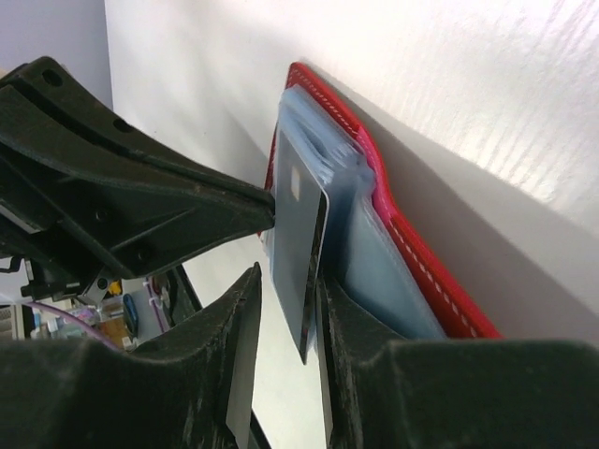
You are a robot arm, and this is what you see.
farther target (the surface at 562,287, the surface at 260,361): the surface at 260,361
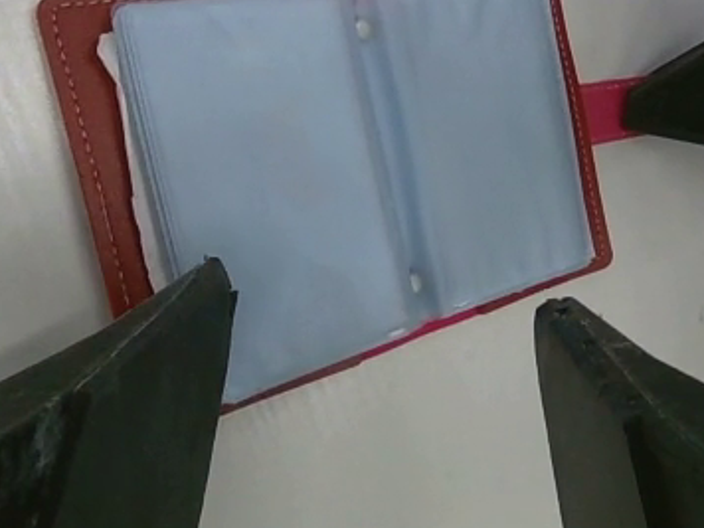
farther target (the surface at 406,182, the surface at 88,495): the surface at 406,182
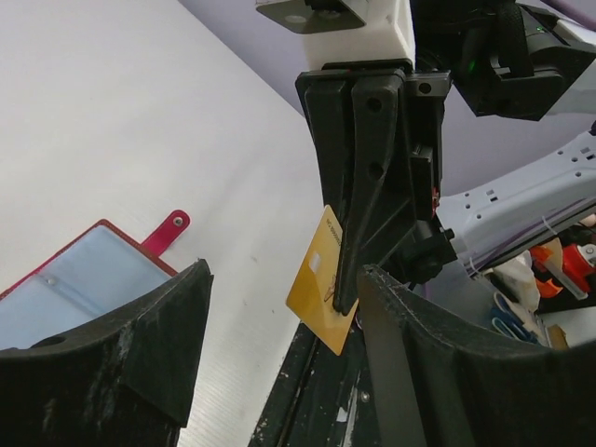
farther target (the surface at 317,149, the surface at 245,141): the surface at 245,141
